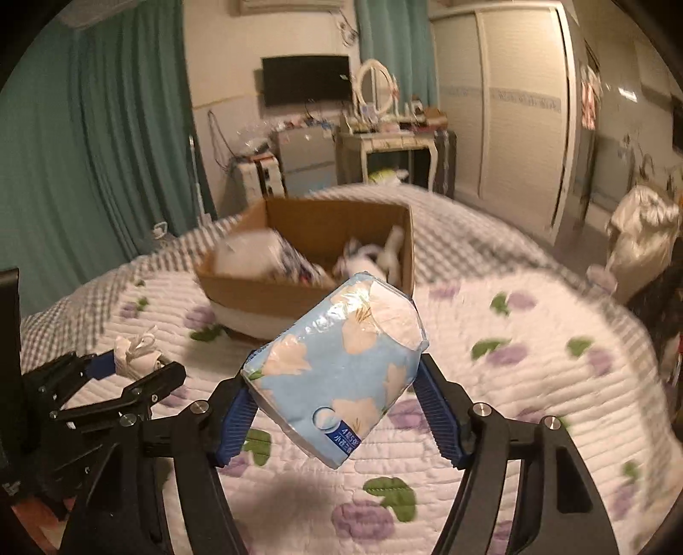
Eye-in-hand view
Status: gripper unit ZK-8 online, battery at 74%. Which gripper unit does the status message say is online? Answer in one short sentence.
The gripper unit online is ZK-8.
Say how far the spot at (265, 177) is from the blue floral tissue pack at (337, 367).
172.1 cm
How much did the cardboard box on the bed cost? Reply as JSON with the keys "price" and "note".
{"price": null, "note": "The photo doesn't show what the box cost, so I can't tell."}
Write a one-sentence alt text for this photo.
A black gripper holds a light blue floral packet above a bed with a flower-patterned quilt, with an open cardboard box behind it.
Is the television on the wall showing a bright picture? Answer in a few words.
No, its screen is dark.
